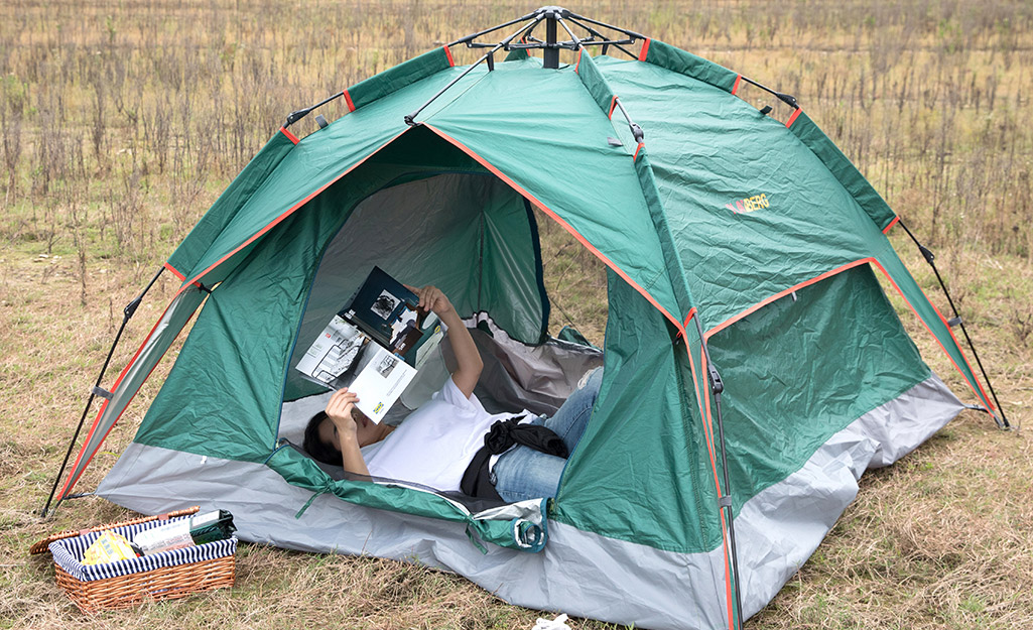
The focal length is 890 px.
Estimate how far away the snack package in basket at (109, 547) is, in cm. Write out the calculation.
Endpoints: (81, 562), (135, 552)
Real size ≈ 16.0 cm
Size in the image = √((135 - 81)² + (562 - 552)²) = 55 px
Depth = focal length × real size / size in the image = 890 × 16.0 / 55 = 258.9 cm
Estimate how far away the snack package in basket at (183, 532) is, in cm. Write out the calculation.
Endpoints: (130, 545), (234, 524)
Real size ≈ 31.6 cm
Size in the image = √((234 - 130)² + (545 - 524)²) = 106 px
Depth = focal length × real size / size in the image = 890 × 31.6 / 106 = 265.3 cm
